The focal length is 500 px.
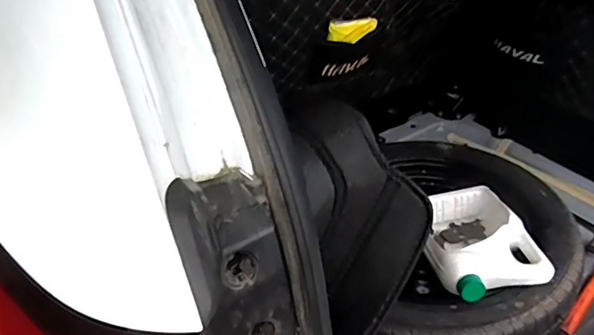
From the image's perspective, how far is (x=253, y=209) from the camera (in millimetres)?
388

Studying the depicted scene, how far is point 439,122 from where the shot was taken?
1615 mm

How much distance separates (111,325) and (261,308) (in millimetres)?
135

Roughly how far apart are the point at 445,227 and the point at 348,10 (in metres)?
0.551

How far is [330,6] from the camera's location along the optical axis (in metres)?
1.062

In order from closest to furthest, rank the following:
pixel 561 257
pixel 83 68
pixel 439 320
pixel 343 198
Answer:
1. pixel 83 68
2. pixel 343 198
3. pixel 439 320
4. pixel 561 257

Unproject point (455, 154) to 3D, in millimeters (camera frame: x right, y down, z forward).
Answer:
(425, -34, 1310)

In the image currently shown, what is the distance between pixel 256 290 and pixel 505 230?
2.554 feet

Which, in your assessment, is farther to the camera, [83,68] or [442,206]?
[442,206]

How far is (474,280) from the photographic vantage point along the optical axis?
0.896 m

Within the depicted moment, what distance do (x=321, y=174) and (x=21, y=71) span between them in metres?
0.337

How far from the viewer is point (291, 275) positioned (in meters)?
0.405

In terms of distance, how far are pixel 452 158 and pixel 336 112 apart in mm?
710

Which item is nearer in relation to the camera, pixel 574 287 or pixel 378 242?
pixel 378 242

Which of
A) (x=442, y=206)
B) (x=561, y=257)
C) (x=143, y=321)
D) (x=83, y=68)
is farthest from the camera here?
(x=442, y=206)

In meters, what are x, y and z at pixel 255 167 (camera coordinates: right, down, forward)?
(-0.033, 0.000, 0.398)

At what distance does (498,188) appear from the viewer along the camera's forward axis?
1126mm

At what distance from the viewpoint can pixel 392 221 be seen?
67.2 centimetres

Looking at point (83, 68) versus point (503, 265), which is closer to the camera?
point (83, 68)

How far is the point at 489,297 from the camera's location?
916 mm

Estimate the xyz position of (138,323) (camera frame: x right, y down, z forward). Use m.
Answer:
(-0.088, 0.087, 0.280)

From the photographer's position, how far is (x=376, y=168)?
0.656m

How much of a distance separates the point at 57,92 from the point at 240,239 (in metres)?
0.196
